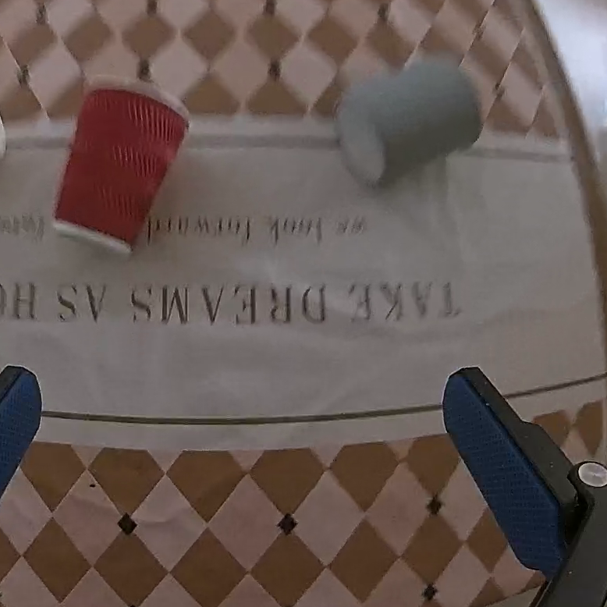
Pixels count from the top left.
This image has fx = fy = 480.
For the red cup located at column 130, row 130, the width is 0.071 metres.
The overall length of the red cup located at column 130, row 130 works out to 0.116 metres.
In this image, the depth of the red cup located at column 130, row 130 is roughly 0.321 metres.
The distance between the lens and the grey cup located at column 403, row 119 is 0.332 metres.
